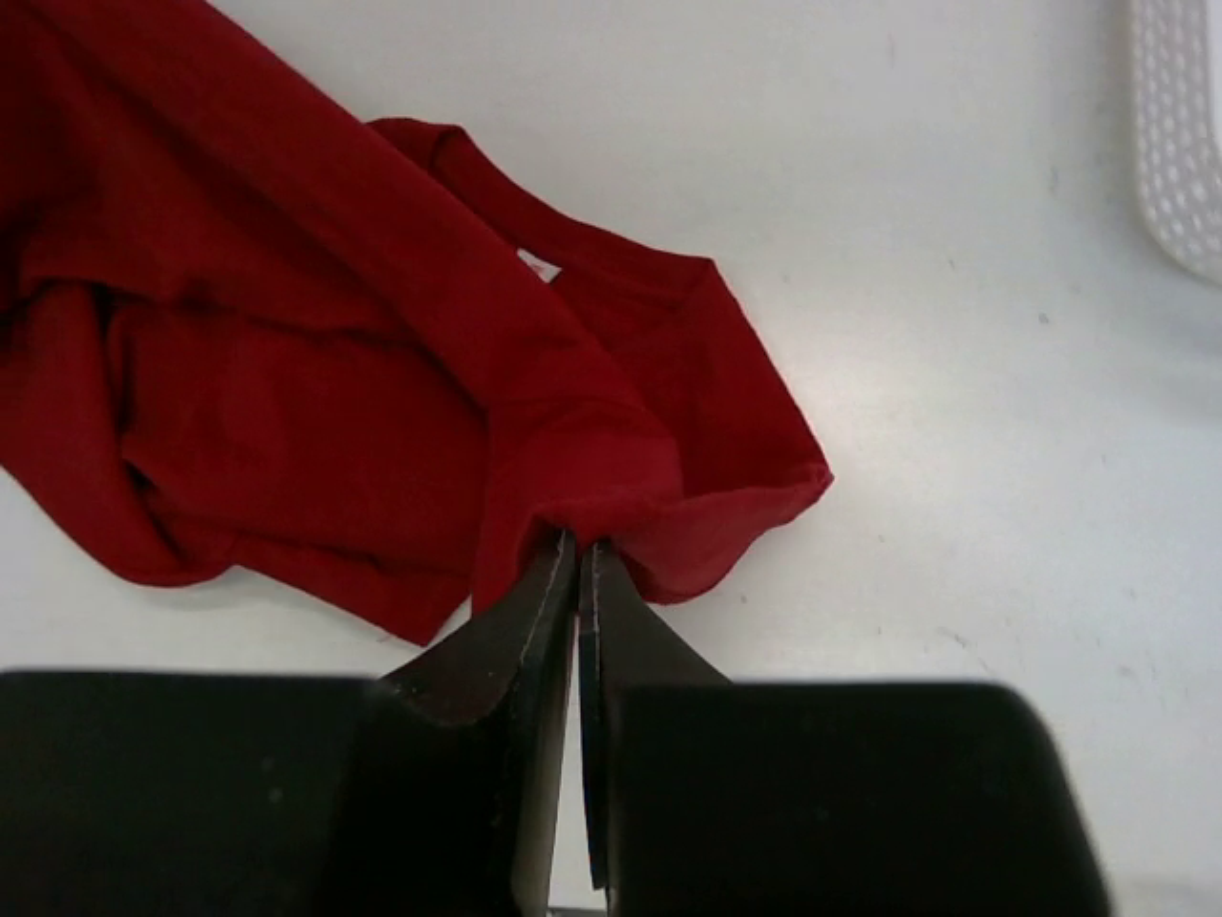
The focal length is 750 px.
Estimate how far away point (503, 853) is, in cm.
6.3
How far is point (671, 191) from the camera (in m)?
0.37
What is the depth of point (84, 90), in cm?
32.5
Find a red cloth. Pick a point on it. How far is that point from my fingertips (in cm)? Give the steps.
Where the fingertips would meet: at (579, 553), depth ≈ 14.9 cm
Red cloth: at (281, 363), depth ≈ 34.8 cm
Forward = object depth − fingertip depth = 34.8 − 14.9 = 19.9 cm
Right of the fingertips ≈ -14.8 cm
Down from the fingertips ≈ -6.6 cm
Distance = √(forward² + right² + down²) = √(19.9² + (-14.8)² + (-6.6)²) = 25.7 cm
